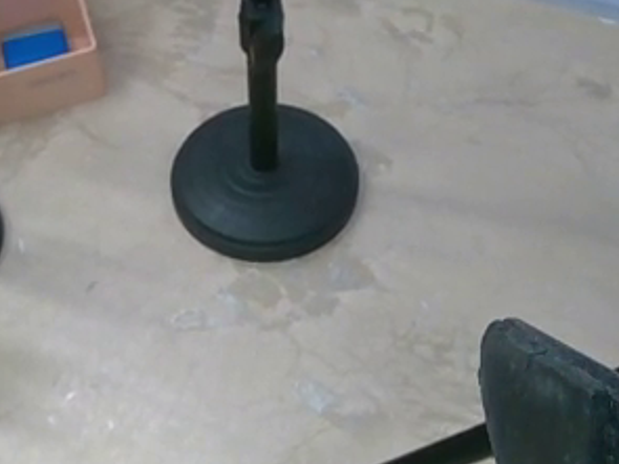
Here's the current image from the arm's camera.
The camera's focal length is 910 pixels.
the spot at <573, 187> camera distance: 559 millimetres
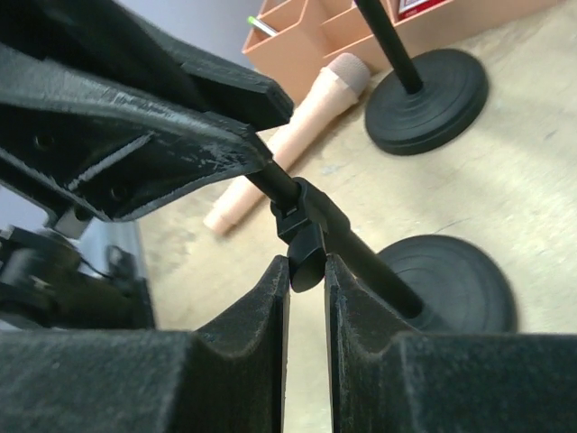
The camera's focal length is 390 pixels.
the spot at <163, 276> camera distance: 473 millimetres
